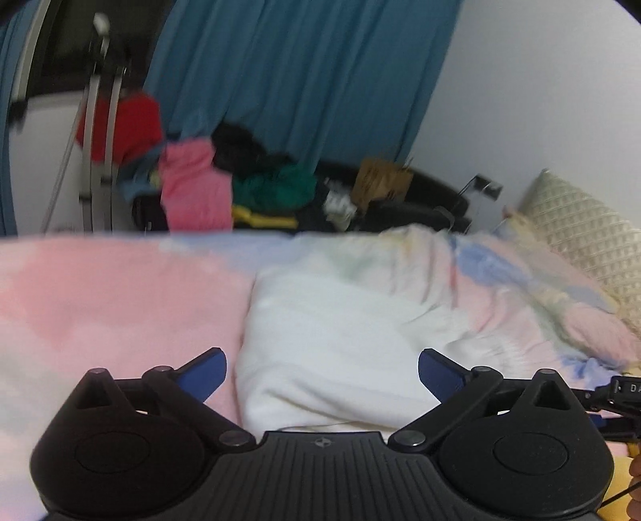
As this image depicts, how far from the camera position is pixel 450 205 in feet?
5.144

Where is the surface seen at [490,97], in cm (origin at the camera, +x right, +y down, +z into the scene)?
(105.9, -115.0, 143.1)

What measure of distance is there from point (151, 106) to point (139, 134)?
0.120 metres

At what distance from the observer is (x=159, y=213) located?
3.338ft

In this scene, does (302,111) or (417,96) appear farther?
(417,96)

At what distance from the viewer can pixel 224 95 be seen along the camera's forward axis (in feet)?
3.883

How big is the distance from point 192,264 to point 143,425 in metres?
0.439

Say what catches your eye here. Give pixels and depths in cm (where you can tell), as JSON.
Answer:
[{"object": "blue curtain", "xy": [301, 80], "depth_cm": 132.8}, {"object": "pastel bedspread", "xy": [112, 296]}, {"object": "white garment", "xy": [332, 341]}]

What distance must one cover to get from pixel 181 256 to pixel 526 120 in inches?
73.23

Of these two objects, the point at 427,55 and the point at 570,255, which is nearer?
the point at 570,255

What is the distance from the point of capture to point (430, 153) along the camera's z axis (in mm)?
1868

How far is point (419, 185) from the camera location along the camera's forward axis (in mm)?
1677

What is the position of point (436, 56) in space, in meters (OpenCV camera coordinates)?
(0.809, -1.592, 1.601)

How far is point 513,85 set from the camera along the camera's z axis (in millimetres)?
1276

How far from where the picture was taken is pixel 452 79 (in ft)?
5.308

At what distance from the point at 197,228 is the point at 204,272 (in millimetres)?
615

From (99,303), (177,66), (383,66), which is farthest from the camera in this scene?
(383,66)

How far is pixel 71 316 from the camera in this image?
0.978ft
